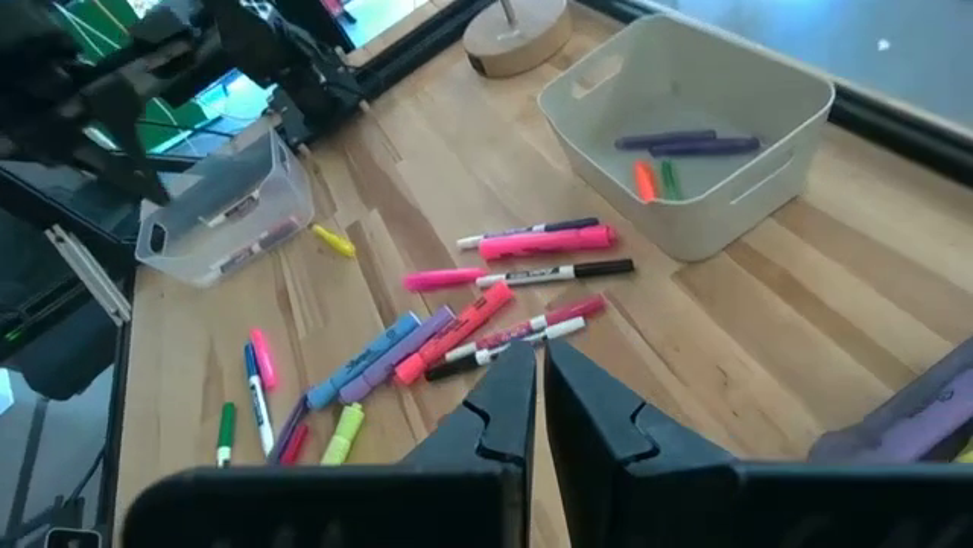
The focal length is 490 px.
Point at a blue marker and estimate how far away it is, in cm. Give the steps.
Position in the image: (323, 395)
Endpoints: (308, 405), (418, 317)
Span in the image = √((418 - 308)² + (405 - 317)²) = 141 px
Real span ≈ 12.2 cm
Distance from the camera = focal length · real span / span in the image = 490 · 12.2 / 141 = 42.4 cm
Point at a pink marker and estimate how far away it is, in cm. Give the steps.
Position in the image: (596, 236)
Endpoints: (479, 249), (617, 235)
Span in the image = √((617 - 479)² + (249 - 235)²) = 139 px
Real span ≈ 12.3 cm
Distance from the camera = focal length · real span / span in the image = 490 · 12.3 / 139 = 43.4 cm
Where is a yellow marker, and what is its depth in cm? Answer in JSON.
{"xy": [353, 416], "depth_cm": 40.4}
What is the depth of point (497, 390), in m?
0.079
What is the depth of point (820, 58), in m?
0.454
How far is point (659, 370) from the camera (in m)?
0.341
